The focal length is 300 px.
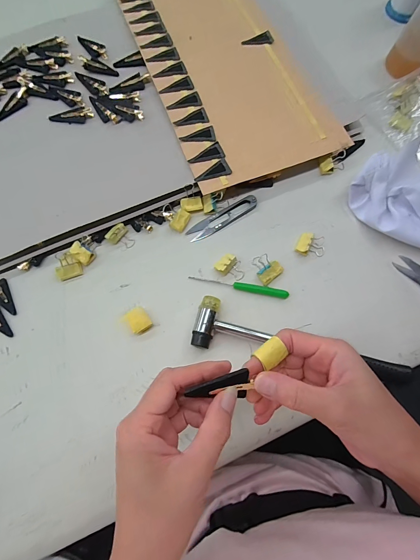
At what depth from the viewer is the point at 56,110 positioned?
0.419 metres

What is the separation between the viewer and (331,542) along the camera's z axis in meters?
0.213

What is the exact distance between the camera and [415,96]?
428 mm

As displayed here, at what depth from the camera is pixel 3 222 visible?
383 mm

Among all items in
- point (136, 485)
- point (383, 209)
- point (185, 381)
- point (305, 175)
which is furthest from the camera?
point (305, 175)

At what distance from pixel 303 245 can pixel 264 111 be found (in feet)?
0.665

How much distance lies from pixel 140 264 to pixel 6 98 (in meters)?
0.318

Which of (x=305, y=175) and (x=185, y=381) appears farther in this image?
(x=305, y=175)

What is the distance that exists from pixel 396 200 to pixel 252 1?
396mm

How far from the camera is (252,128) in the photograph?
0.406 meters

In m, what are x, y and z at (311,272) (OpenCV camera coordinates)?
(0.128, -0.009, 0.374)

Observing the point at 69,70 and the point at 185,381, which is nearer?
the point at 185,381

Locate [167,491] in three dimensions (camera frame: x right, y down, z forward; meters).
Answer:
(-0.026, 0.131, 0.184)

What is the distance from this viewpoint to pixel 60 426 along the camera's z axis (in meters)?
0.332

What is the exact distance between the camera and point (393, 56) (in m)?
0.447

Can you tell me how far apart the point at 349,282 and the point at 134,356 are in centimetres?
27.8

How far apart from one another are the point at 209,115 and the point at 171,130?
5.6cm

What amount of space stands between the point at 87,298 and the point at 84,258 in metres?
0.051

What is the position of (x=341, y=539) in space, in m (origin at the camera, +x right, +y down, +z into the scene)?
(0.095, 0.187, 0.214)

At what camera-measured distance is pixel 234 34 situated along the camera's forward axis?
44.9 cm

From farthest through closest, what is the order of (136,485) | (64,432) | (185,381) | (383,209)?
(383,209)
(64,432)
(185,381)
(136,485)

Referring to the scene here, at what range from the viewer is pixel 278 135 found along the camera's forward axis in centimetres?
40.2
